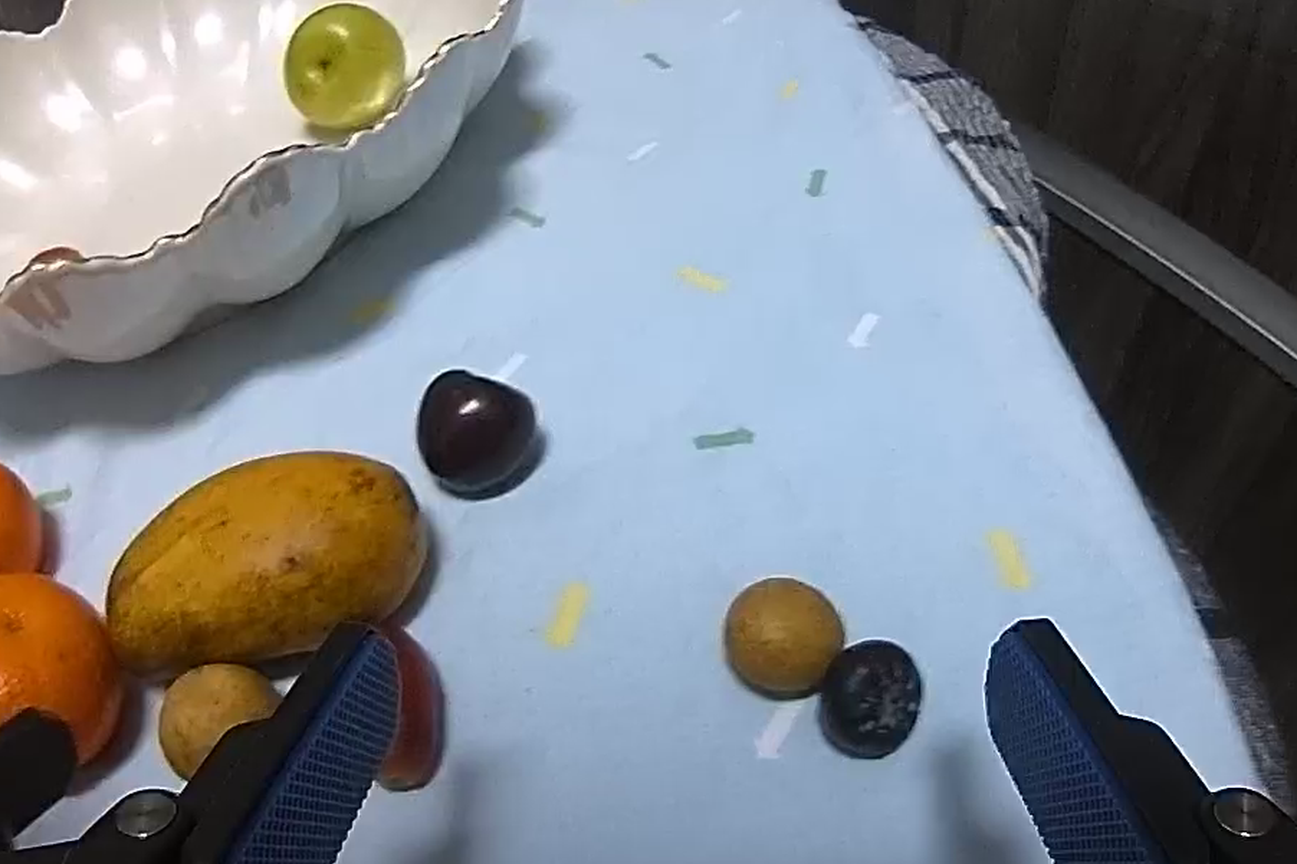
In image coordinates where x increases rightward, what sign, negative or positive, does the horizontal displacement from the small tan round fruit @ (x=785, y=628) to the dark cherry @ (x=473, y=427) have?
A) positive
B) negative
B) negative
If every pixel's x is replaced by the image width minus x, which side of the small tan round fruit @ (x=785, y=628) does the dark cherry @ (x=473, y=427) land on, left or right?
A) right
B) left
A) right
